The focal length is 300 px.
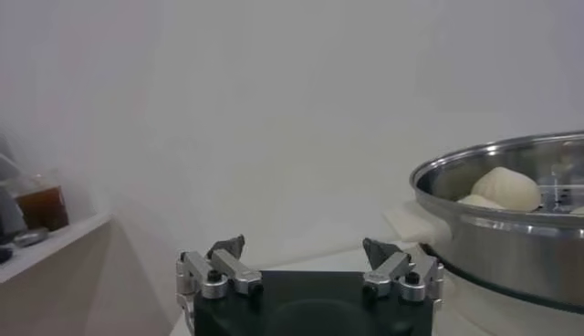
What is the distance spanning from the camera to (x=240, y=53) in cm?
60.5

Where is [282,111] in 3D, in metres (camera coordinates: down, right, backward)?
(-0.120, -0.023, -0.628)

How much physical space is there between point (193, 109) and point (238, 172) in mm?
162

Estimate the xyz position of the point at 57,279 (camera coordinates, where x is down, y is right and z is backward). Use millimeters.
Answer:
(267, -571, -721)

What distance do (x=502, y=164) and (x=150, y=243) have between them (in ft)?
2.335

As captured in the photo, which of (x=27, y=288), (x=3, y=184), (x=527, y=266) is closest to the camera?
(x=527, y=266)

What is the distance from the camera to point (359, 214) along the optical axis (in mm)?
672

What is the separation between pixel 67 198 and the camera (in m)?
0.673

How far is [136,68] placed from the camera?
613 millimetres

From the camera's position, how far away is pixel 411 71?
1.994ft

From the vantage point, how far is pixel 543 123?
619mm

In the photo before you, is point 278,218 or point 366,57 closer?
point 366,57

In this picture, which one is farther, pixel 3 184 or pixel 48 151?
pixel 48 151

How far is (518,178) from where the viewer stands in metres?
0.379

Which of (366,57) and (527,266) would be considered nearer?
(527,266)

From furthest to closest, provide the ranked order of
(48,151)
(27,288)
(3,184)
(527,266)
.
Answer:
(27,288), (48,151), (3,184), (527,266)

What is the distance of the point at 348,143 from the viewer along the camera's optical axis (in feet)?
2.100

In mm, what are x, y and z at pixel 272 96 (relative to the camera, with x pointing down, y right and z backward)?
(-151, -44, -622)

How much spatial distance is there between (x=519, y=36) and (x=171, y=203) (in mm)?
804

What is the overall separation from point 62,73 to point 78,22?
109 mm

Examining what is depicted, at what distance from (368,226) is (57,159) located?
0.707 meters

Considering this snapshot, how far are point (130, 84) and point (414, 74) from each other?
58.7cm

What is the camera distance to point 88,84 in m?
0.621
